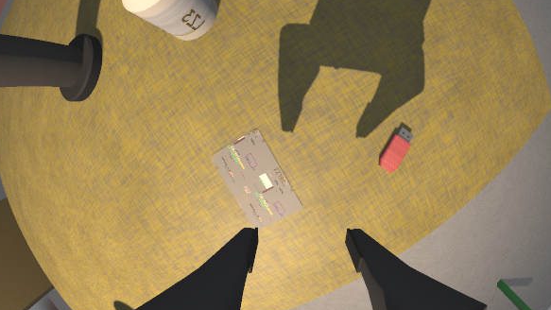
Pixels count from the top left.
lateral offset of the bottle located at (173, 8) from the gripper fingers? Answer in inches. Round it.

left by 4 inches

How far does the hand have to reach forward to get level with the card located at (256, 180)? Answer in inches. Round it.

3 inches

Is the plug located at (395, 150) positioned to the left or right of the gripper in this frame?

right

